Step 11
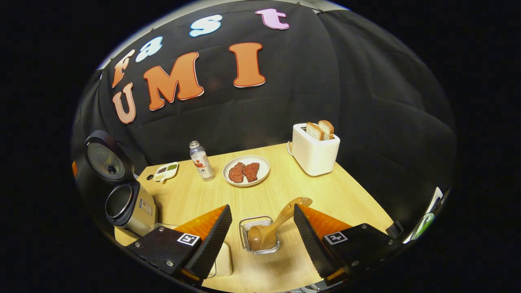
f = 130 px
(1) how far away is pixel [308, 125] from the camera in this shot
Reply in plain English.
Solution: 0.469 m or so.
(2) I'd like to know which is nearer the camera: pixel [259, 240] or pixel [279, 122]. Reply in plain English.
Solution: Pixel [259, 240] is the nearer one.
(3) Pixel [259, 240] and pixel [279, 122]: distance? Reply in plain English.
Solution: Roughly 0.635 m.
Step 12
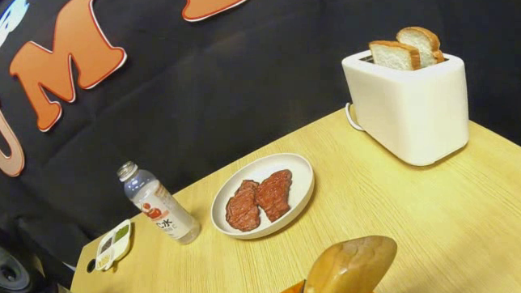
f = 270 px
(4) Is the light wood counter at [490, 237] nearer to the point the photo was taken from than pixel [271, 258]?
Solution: Yes
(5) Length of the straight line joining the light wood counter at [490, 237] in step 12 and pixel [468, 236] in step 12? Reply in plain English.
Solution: They're about 0.028 m apart.
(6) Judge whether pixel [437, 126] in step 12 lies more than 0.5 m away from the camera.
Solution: No
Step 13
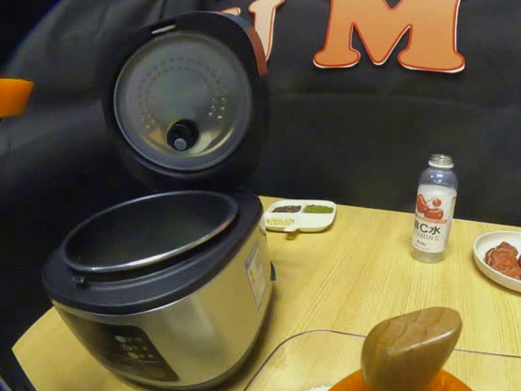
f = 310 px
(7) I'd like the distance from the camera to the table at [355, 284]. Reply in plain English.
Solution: 0.395 m, roughly.
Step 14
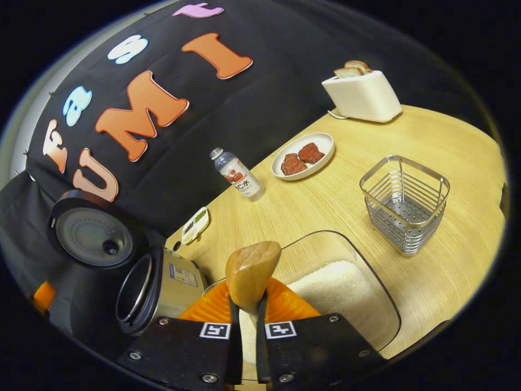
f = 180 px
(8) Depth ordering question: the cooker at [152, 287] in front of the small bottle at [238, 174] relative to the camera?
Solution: Yes
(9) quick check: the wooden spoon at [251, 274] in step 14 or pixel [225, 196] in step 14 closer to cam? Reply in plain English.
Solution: Pretty sure it's the wooden spoon at [251, 274] in step 14.
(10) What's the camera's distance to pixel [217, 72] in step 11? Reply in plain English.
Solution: I'd estimate 0.511 m.
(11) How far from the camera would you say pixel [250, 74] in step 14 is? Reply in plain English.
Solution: About 0.503 m.
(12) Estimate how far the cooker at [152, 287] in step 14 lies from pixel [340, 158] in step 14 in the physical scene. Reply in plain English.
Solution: I get 0.474 m.
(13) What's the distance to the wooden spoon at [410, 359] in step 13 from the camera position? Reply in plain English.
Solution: Looks like 0.069 m.
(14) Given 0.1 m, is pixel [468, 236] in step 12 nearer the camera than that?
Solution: No
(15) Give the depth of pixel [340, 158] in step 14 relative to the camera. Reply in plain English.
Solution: 0.380 m from the camera.
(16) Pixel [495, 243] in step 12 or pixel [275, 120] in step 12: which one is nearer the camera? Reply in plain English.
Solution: It's pixel [495, 243] in step 12.
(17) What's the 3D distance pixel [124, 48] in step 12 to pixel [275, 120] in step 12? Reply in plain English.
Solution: 0.429 m
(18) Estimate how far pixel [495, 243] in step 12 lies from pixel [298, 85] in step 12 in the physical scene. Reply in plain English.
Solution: Just about 0.531 m.
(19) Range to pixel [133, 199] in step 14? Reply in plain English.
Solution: About 0.670 m from the camera.
